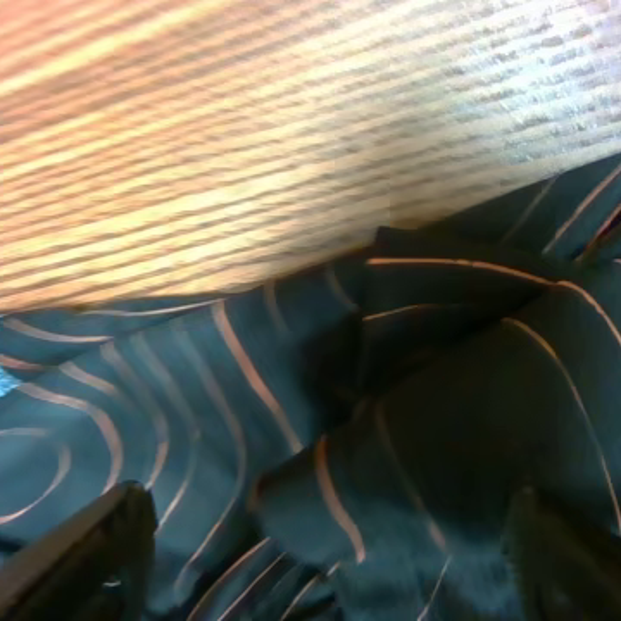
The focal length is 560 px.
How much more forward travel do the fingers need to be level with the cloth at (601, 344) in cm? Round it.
The approach depth from the fingertips to the cloth at (601, 344) is about 1 centimeter.
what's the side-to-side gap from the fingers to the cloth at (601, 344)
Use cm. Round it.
The side offset from the fingertips to the cloth at (601, 344) works out to 5 centimeters right.
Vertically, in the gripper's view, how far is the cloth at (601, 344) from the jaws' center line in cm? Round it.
The gripper's vertical error to the cloth at (601, 344), expressed in its own frame, is 3 centimeters up.
